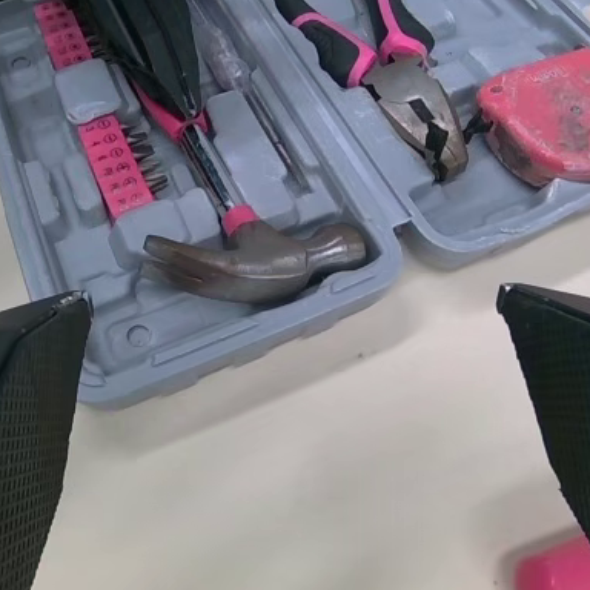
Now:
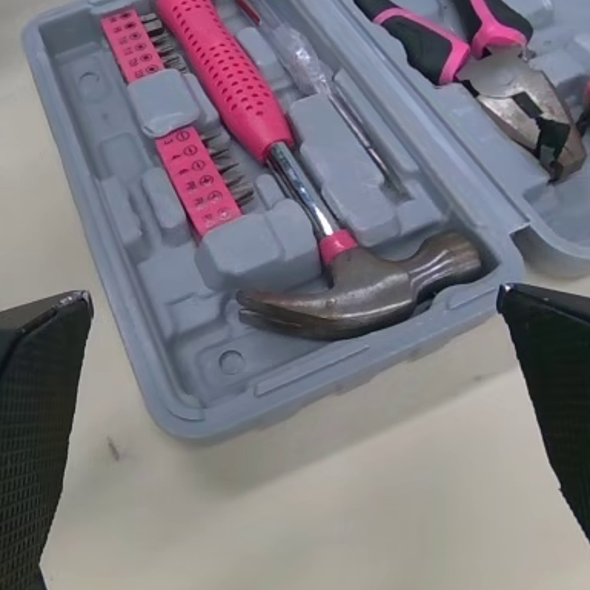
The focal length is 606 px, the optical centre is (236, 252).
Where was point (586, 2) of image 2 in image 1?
[485, 17]
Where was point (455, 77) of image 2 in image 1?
[361, 81]
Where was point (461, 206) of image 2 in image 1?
[353, 201]
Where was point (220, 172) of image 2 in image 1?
[136, 160]
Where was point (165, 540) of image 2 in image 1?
[66, 495]
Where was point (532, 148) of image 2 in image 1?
[421, 150]
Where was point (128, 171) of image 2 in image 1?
[52, 155]
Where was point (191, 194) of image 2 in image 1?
[108, 179]
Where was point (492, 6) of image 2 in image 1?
[399, 17]
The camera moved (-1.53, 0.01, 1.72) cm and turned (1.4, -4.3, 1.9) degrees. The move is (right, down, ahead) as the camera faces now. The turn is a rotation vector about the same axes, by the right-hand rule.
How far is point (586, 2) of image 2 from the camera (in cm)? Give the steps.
In image 1: (485, 17)
Lens distortion: small
With the camera's turn undone = (485, 17) rotated by (-1.4, 4.3, -1.9) degrees = (529, 17)
Disparity in x = 529 - 586 = -57 px
Pixels from centre = 529 - 236 = 293 px
Depth = (focal length · move right - pixels from centre · move ahead) / disparity = (606 · (-1.53) - 293 · 1.72) / (-57) = (-927.18 - 503.96) / (-57) = -1431.14 / (-57) = 25.1 cm
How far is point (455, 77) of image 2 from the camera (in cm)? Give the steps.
In image 1: (361, 81)
Lens distortion: small
With the camera's turn undone = (361, 81) rotated by (-1.4, 4.3, -1.9) degrees = (403, 89)
Disparity in x = 403 - 455 = -52 px
Pixels from centre = 403 - 236 = 167 px
Depth = (focal length · move right - pixels from centre · move ahead) / disparity = (606 · (-1.53) - 167 · 1.72) / (-52) = (-927.18 - 287.24) / (-52) = -1214.42 / (-52) = 23.4 cm
